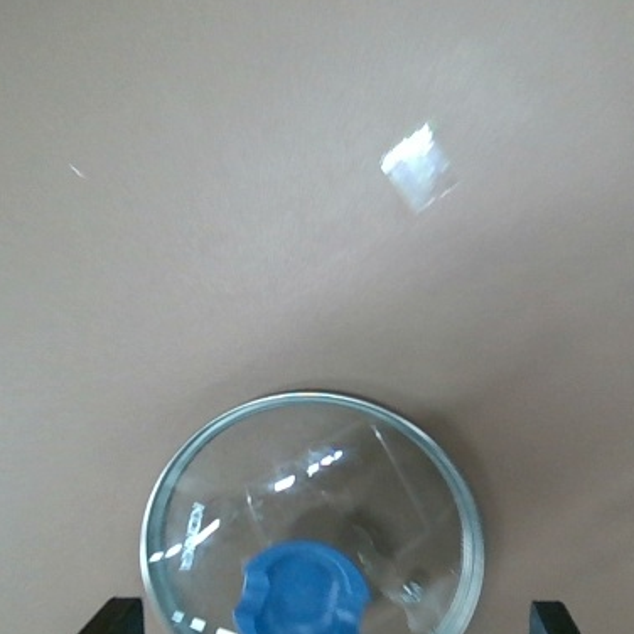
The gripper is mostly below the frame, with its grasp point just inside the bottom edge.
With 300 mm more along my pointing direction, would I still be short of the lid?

Nope.

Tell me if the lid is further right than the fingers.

Nope.

